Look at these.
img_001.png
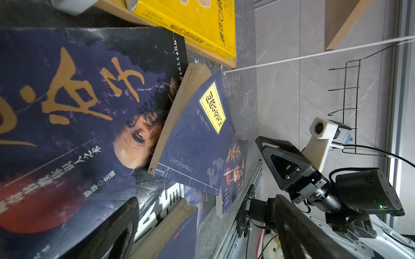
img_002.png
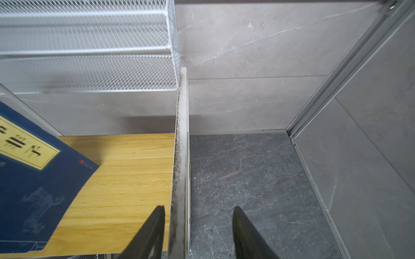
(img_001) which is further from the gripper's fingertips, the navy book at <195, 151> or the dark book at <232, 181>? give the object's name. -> the dark book
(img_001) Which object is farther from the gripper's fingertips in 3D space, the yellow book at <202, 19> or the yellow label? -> the yellow book
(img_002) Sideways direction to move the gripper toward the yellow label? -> left
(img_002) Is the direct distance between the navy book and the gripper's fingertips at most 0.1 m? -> nope
